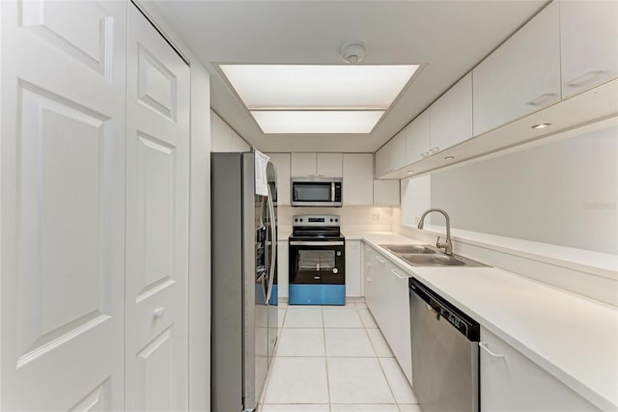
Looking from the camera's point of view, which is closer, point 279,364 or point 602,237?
point 602,237

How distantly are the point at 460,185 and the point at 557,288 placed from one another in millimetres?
1263

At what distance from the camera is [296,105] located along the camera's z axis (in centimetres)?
206

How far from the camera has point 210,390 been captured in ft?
4.94

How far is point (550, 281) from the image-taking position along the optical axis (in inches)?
52.1

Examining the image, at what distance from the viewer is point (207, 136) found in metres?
1.50

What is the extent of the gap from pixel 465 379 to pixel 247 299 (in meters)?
1.15

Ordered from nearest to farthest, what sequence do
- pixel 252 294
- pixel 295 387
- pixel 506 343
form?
pixel 506 343 < pixel 252 294 < pixel 295 387

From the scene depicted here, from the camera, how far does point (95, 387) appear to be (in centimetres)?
72

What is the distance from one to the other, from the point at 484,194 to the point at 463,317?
1332mm

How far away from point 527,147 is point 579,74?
0.92 metres

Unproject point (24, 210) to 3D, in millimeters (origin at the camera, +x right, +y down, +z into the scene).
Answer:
(-611, 10, 541)

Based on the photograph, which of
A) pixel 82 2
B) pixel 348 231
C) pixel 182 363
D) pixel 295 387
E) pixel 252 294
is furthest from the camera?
pixel 348 231

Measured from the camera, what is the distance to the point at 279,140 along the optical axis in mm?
3064

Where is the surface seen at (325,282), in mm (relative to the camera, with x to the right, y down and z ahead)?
(225, 1015, 3344)

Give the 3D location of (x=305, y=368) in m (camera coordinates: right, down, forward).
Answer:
(-0.03, 1.32, 2.04)

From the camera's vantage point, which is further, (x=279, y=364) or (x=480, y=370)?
(x=279, y=364)

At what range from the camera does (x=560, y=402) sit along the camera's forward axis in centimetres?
71

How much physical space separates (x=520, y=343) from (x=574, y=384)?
16cm

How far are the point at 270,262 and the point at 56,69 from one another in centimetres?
161

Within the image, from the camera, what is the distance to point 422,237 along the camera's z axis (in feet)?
9.39

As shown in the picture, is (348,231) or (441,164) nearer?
(441,164)

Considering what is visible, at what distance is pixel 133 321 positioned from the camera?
0.88 m
